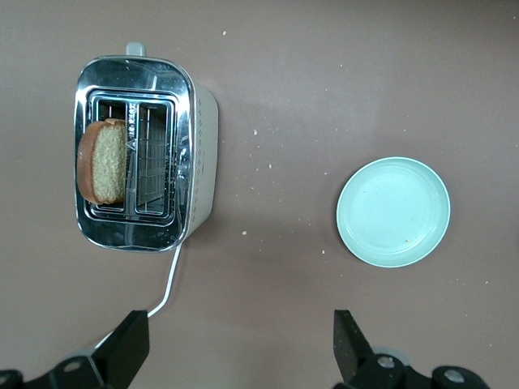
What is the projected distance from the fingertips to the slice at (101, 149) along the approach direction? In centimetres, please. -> 20.9cm
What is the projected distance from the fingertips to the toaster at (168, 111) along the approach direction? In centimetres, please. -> 23.0cm
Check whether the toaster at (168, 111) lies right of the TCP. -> No
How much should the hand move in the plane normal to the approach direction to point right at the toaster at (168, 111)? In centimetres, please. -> 10.4cm to the left, 14.8cm up
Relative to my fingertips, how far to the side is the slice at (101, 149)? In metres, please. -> 0.177m to the left
